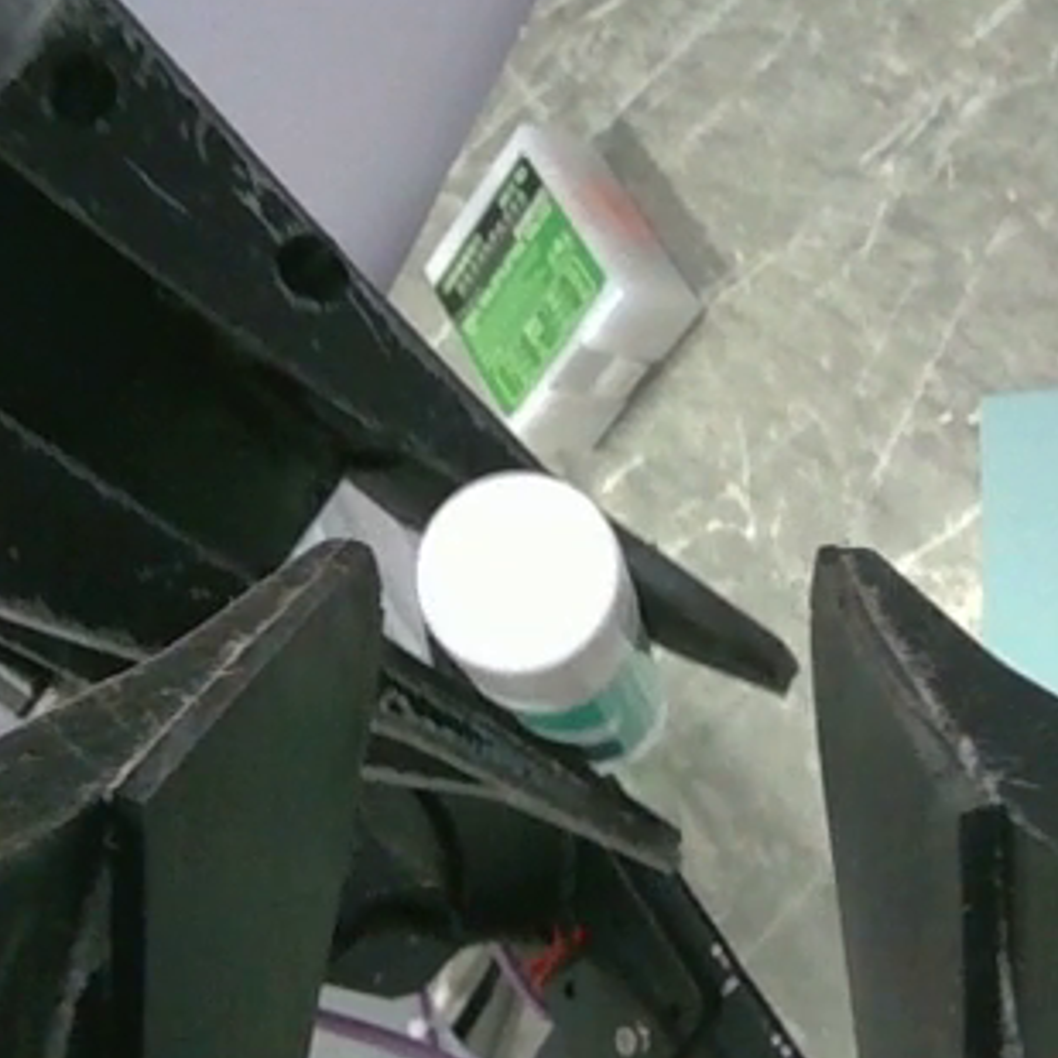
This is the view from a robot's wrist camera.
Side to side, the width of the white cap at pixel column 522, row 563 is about 2 cm.
